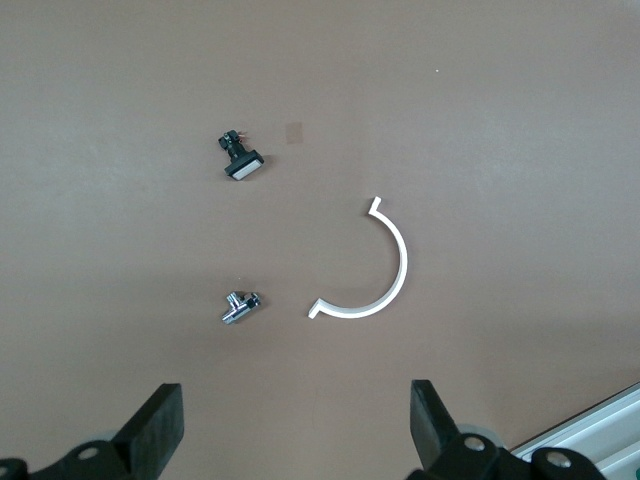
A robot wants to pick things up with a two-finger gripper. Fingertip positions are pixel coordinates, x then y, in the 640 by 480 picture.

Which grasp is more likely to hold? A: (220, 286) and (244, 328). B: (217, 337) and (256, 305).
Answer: A

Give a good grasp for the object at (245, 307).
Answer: [[228, 286], [248, 318]]

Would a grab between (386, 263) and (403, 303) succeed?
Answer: Yes

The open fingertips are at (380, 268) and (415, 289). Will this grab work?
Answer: Yes

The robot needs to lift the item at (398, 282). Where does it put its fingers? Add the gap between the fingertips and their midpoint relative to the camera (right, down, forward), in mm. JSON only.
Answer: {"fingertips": [[385, 281], [404, 292]], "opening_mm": 31, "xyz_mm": [102, 61, 555]}

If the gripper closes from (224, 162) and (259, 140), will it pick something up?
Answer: Yes

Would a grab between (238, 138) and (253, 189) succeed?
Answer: No

